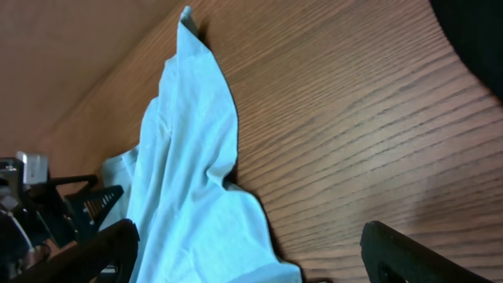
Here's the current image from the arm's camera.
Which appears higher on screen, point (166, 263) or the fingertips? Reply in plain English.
In the picture, the fingertips appear higher than point (166, 263).
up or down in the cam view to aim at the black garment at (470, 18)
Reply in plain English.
Needs to go up.
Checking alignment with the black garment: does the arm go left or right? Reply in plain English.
Right, I think.
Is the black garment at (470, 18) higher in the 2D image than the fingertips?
Yes.
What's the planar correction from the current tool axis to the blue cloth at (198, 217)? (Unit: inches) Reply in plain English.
Move the gripper 2.6 inches left and 6.0 inches down.
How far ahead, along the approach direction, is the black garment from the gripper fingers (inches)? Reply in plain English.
About 5.5 inches.
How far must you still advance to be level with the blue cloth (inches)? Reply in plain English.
7.1 inches ahead.
